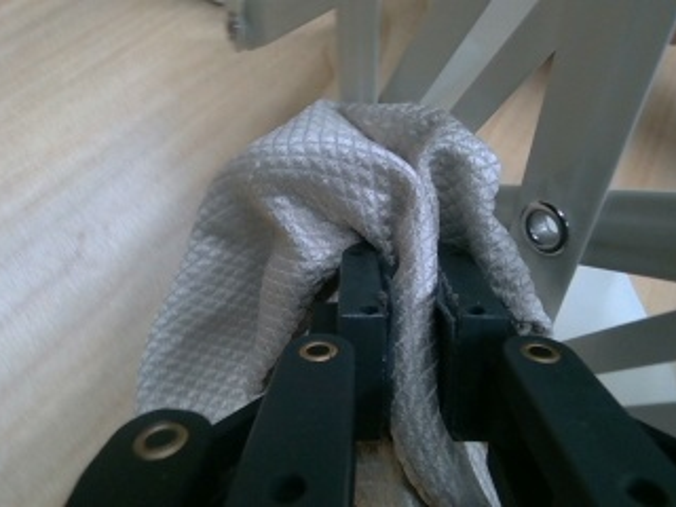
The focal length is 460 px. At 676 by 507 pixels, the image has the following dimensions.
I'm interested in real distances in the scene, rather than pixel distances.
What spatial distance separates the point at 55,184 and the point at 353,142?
10.8 cm

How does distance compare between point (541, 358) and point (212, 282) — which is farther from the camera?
point (212, 282)

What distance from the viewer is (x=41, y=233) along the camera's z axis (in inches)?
5.68

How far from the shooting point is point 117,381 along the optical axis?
137mm

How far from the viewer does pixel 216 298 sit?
113mm

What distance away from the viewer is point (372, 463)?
0.289 feet

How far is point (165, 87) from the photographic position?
0.580 ft

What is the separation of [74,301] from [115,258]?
17mm

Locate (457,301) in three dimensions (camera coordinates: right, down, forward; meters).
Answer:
(0.021, 0.008, 0.079)

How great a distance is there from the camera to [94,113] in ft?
0.537

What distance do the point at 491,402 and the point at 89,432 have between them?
0.112m

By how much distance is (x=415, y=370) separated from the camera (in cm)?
8.4

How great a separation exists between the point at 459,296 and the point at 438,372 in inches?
0.64

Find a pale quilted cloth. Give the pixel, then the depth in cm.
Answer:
(332, 191), 9.7 cm

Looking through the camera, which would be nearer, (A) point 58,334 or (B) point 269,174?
(B) point 269,174

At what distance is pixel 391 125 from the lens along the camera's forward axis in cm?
10.1

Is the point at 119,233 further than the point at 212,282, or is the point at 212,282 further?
the point at 119,233

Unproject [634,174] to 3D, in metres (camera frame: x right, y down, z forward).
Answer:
(0.173, -0.046, 0.257)
